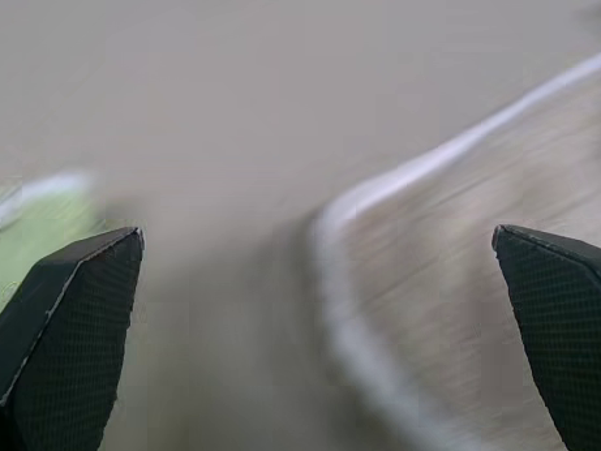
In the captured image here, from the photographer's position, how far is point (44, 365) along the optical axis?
2.48 inches

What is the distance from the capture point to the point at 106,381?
8.2cm

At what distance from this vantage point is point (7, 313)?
65 millimetres

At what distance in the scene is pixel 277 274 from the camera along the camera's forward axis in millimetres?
175

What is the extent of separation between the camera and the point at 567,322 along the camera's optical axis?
0.08 metres

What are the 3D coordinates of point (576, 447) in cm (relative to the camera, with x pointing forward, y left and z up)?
(8.1, -4.2, -3.4)

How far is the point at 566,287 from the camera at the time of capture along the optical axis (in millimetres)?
83

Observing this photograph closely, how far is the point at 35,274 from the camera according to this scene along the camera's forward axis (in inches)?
2.84

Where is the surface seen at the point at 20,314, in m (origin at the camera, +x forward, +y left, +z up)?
(0.065, 0.036, -0.012)

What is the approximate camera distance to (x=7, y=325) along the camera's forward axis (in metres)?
0.06

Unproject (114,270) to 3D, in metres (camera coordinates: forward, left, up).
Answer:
(0.089, 0.033, -0.008)

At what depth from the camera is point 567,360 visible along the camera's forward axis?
0.273 ft
